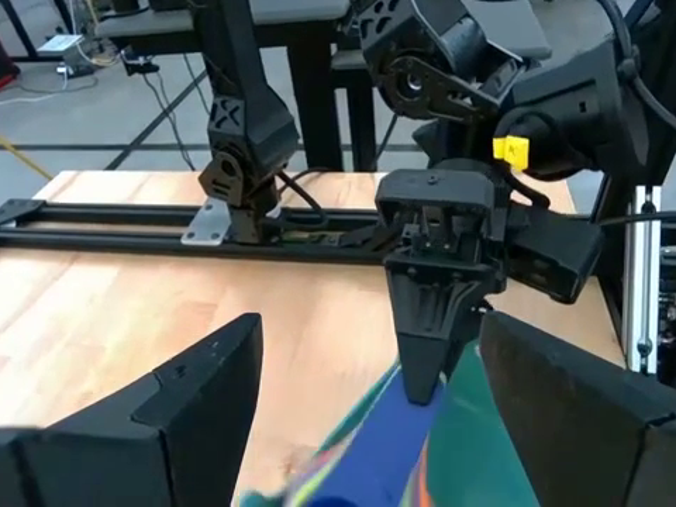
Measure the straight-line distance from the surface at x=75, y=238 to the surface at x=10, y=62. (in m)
approximately 4.08 metres
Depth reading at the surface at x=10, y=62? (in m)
approximately 3.58 metres
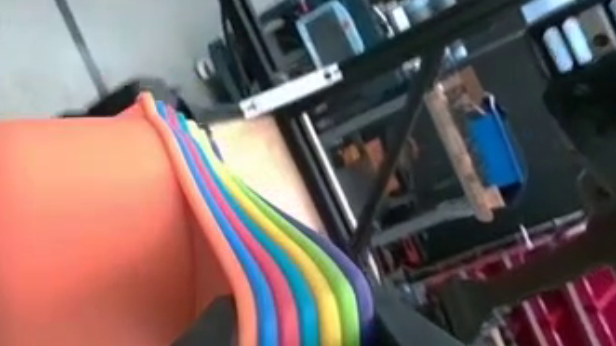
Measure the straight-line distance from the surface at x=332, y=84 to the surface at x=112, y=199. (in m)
approximately 0.70 metres
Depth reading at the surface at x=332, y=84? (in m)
approximately 0.80 metres
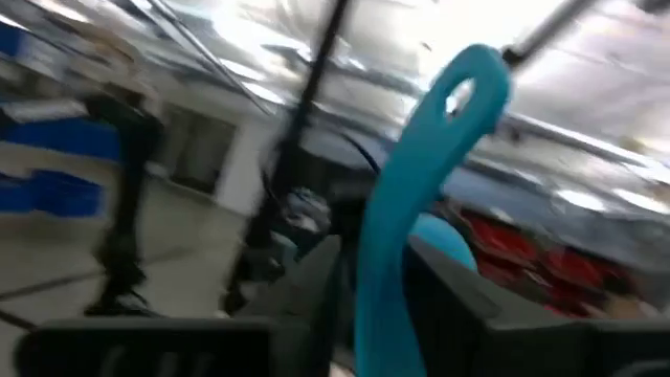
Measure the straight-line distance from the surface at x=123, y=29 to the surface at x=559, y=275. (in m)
approximately 6.05 metres
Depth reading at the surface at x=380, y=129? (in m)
approximately 4.52 metres
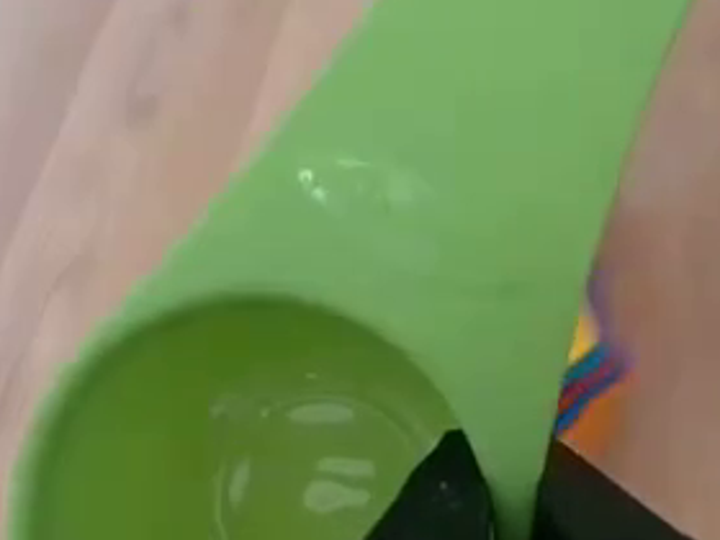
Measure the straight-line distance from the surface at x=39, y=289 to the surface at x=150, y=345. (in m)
approximately 0.23 metres
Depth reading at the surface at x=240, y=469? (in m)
approximately 0.13 metres
